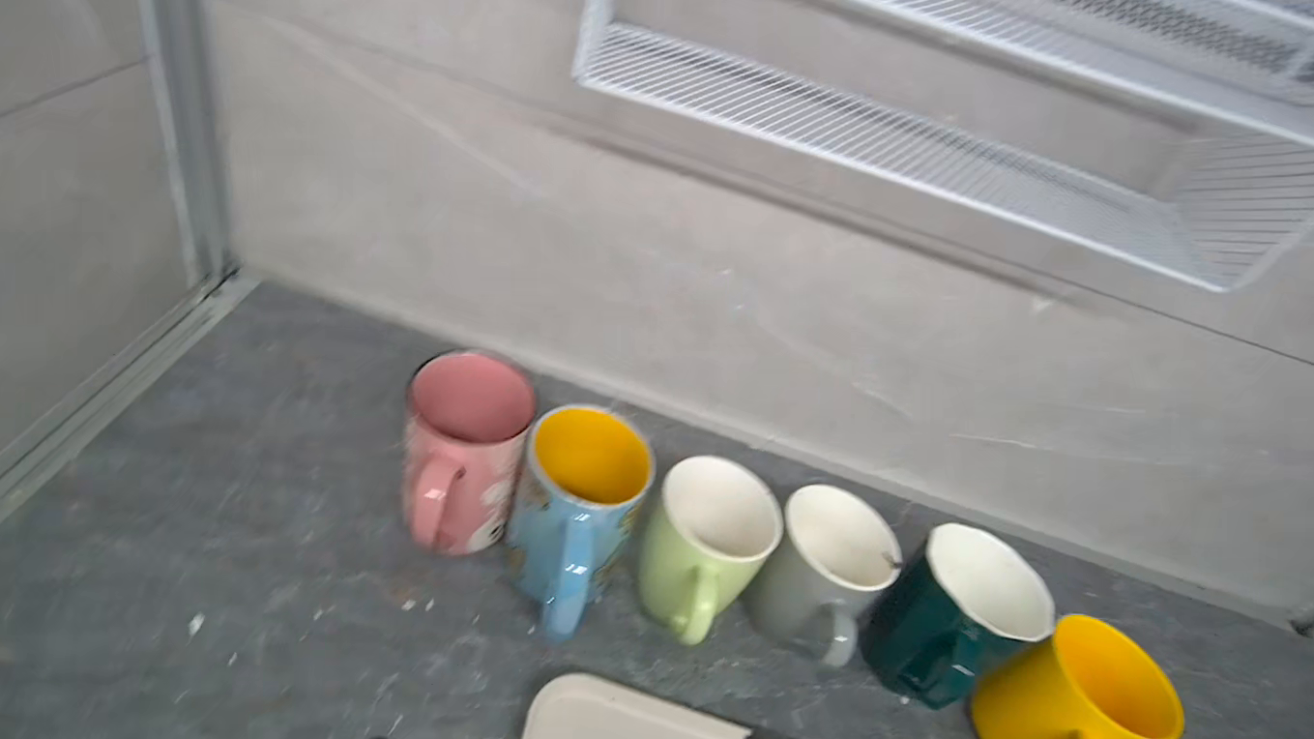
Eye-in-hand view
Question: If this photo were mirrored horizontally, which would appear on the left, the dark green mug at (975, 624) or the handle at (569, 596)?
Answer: the dark green mug

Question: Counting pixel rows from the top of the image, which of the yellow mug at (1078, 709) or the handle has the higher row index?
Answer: the yellow mug

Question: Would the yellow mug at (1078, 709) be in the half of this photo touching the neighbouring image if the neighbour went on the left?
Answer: no

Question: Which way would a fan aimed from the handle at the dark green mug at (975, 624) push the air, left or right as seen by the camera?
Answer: right

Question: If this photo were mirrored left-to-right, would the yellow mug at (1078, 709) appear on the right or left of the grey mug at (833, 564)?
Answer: left

